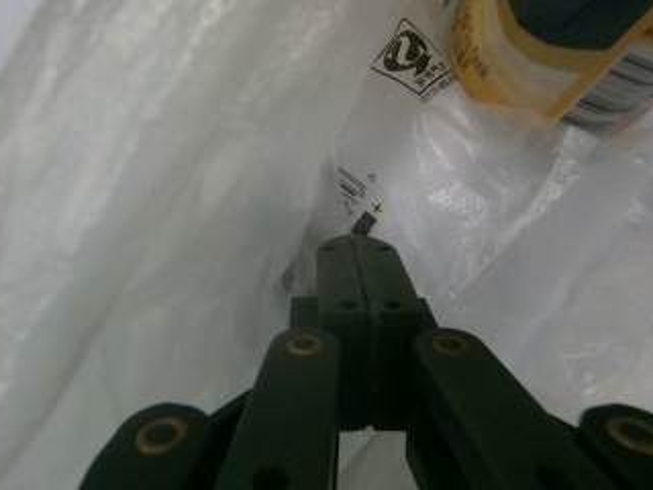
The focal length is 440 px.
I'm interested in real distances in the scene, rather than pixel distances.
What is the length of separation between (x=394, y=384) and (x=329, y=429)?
2.7 cm

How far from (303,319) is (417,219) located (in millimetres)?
55

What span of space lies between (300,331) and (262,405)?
18 mm

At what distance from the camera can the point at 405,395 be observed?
7.8 cm

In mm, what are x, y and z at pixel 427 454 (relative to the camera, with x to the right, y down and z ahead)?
(16, 32, 69)

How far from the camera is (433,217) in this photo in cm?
12.6

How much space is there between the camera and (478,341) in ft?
0.23

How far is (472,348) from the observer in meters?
0.07

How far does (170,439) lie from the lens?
5.5 cm

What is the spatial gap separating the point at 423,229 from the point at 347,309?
0.181 ft

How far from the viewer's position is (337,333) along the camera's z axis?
0.258ft

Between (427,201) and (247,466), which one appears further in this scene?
(427,201)

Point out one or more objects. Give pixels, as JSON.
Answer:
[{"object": "black recycling-type symbol", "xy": [417, 58]}]

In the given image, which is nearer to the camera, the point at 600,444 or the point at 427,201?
the point at 600,444

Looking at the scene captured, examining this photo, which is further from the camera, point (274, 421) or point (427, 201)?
point (427, 201)

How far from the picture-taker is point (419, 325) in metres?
0.08

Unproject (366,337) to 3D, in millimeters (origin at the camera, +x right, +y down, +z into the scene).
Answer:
(7, 16, 79)

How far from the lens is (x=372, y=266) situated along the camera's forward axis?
95mm
